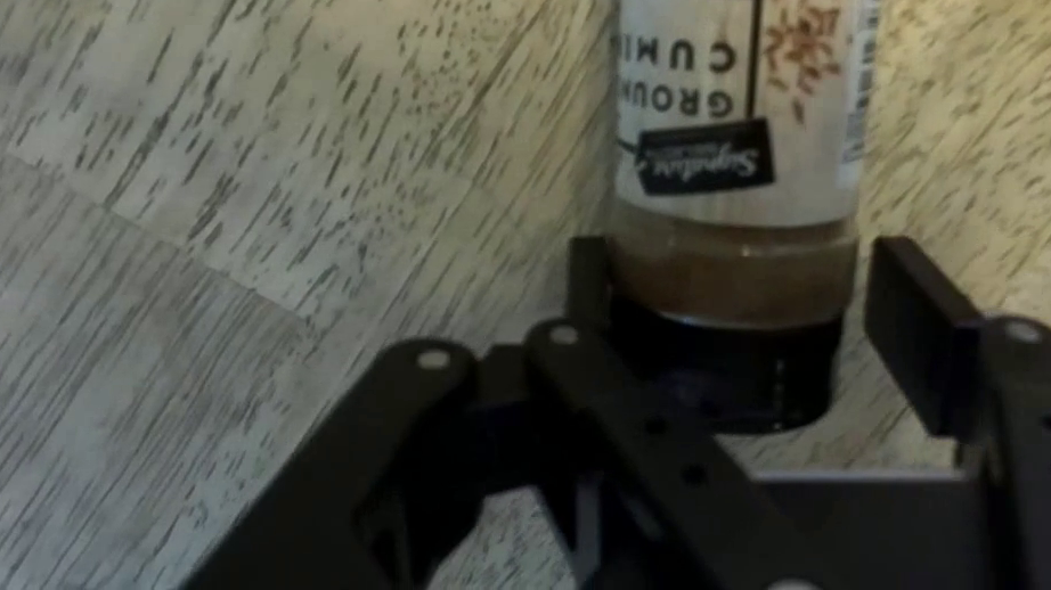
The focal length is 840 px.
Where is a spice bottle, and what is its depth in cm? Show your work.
Pixel: (746, 67)
Endpoints: (617, 100), (864, 127)
Apparent size = sqrt((864 - 617)^2 + (127 - 100)^2) = 248 px
Actual size: about 4.2 cm
Distance from the camera = focal length * actual size / apparent size = 840 * 4.2 / 248 = 14.2 cm
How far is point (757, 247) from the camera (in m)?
0.139
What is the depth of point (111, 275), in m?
0.170
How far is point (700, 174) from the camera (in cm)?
13.9
